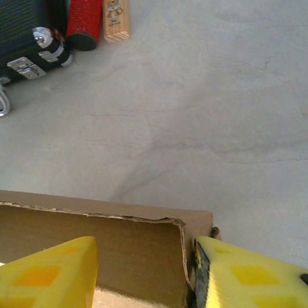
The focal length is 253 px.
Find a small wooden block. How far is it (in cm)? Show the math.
Position in the image: (116, 19)
Edges: (102, 21), (128, 20)
Size in pixels = sqrt((128 - 102)^2 + (21 - 20)^2) = 26 px
Actual size: about 3.2 cm
Distance from the camera = focal length * actual size / size in pixels = 253 * 3.2 / 26 = 31.1 cm
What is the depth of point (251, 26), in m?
0.271
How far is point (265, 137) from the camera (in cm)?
24.8
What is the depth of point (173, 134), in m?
0.276
